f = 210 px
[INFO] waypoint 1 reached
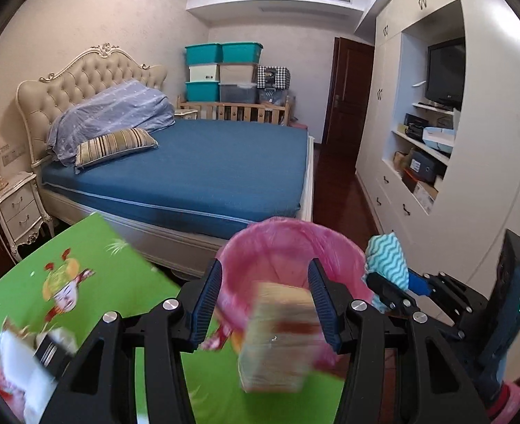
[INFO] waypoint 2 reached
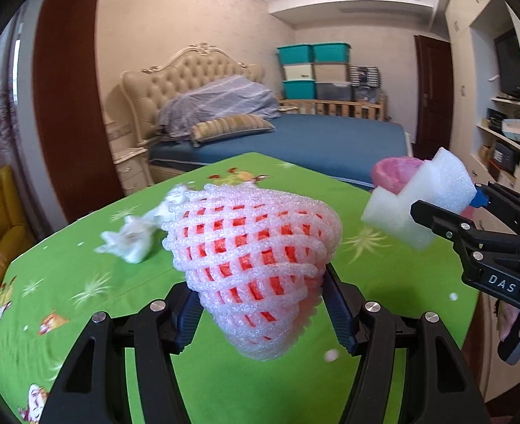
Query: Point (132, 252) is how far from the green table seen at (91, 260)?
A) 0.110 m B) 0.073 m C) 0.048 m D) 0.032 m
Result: A
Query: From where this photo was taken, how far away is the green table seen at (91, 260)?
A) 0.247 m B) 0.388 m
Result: A
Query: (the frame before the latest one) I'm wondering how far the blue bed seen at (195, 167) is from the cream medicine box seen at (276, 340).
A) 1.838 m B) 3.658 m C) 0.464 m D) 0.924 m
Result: D
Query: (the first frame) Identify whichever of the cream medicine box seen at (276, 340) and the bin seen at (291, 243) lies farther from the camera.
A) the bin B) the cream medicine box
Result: A
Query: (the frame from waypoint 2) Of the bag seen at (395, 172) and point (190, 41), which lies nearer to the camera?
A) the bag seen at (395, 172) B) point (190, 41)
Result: A
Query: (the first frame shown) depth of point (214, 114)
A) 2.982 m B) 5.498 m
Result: A
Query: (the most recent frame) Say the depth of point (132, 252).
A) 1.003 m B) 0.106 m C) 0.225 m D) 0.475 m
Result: C
